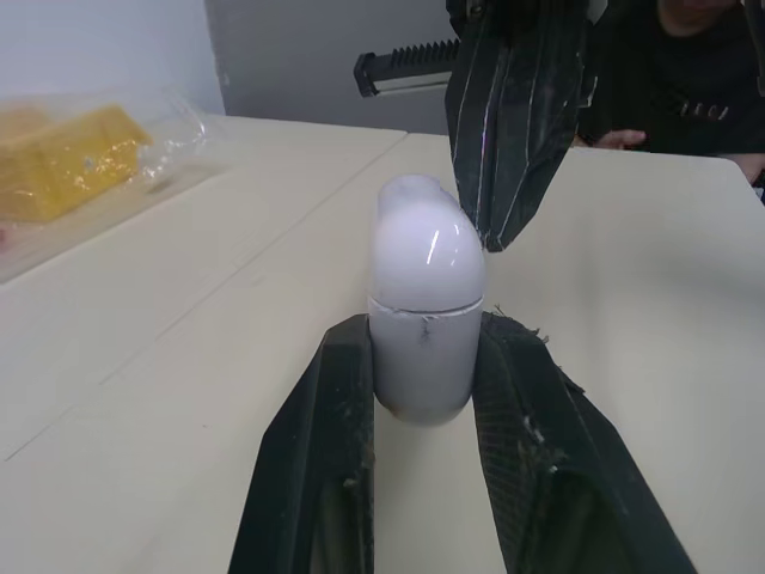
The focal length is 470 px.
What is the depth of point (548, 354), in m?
0.072
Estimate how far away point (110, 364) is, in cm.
26.2
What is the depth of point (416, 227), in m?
0.077
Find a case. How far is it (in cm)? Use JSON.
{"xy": [426, 311], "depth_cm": 7.5}
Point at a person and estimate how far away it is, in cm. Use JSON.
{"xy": [681, 72], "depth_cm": 84.8}
